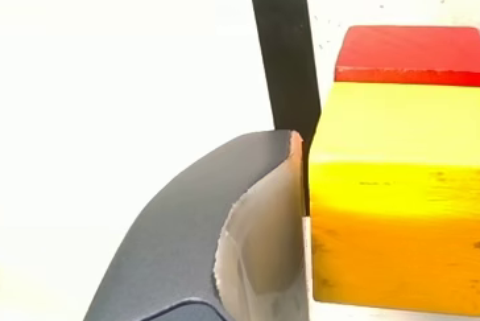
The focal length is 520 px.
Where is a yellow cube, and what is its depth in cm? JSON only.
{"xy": [414, 163], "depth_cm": 9.5}
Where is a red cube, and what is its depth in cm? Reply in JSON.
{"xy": [400, 54], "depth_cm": 13.7}
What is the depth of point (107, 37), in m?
0.184
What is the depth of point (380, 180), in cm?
9.7
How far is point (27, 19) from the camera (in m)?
0.185
